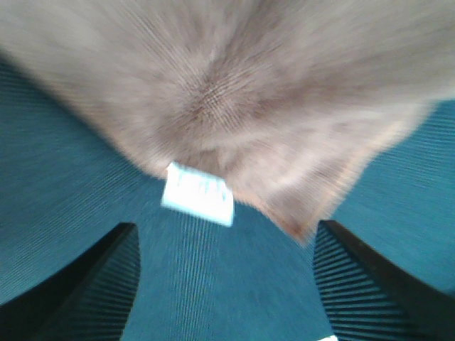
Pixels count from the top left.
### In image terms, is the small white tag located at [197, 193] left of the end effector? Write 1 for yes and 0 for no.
1

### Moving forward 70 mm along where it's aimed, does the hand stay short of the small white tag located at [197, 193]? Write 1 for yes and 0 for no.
0

